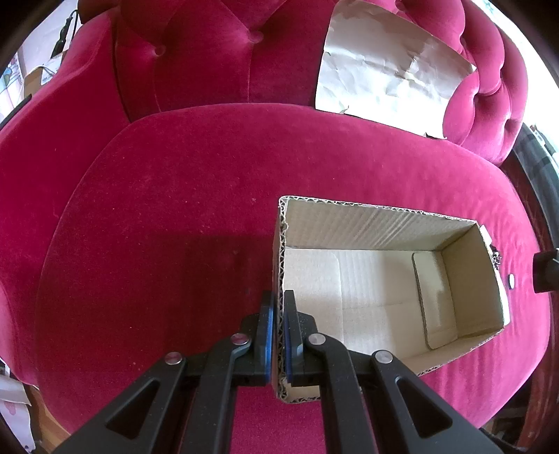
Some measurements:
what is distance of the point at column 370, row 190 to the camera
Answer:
235 mm
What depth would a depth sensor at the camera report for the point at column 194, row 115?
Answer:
304 mm
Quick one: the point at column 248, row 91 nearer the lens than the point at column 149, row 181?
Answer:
No
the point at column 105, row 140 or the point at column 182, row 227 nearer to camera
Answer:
The point at column 182, row 227
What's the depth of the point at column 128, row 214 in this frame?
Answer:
202 mm
